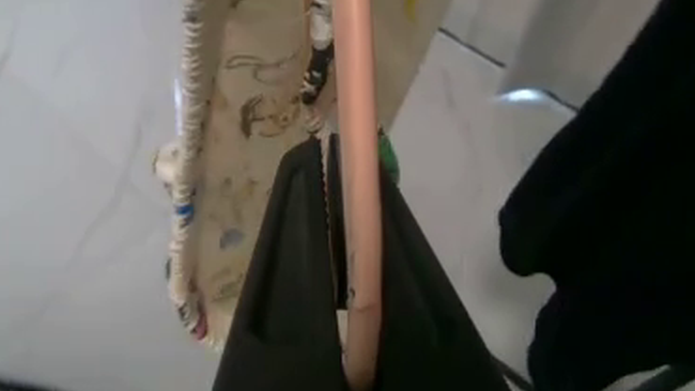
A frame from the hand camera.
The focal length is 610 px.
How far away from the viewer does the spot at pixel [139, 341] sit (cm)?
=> Roughly 109.9 cm.
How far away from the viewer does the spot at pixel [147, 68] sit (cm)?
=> Roughly 146.3 cm.
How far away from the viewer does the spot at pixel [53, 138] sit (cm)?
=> Roughly 131.0 cm.
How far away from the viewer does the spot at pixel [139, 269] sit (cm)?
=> Roughly 117.6 cm.
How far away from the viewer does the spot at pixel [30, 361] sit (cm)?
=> Roughly 103.7 cm.
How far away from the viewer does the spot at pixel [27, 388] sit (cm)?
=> Roughly 101.1 cm.
